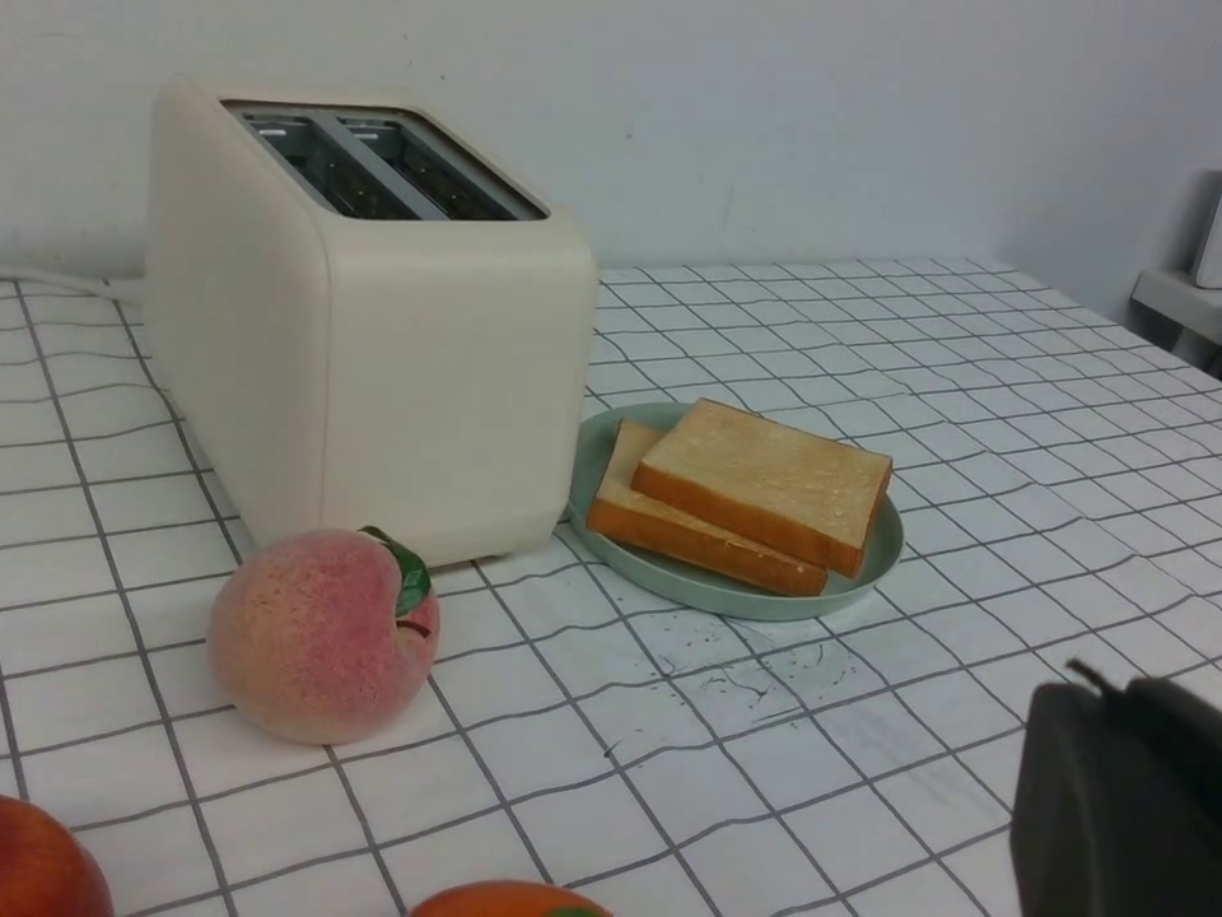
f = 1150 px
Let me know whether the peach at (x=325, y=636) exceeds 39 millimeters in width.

yes

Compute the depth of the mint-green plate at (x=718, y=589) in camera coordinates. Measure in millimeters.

around 554 millimeters

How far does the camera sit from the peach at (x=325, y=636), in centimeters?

around 38.3 centimeters

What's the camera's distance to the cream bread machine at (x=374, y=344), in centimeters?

around 42.2 centimeters

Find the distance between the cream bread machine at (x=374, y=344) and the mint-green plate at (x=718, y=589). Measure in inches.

around 8.4 inches

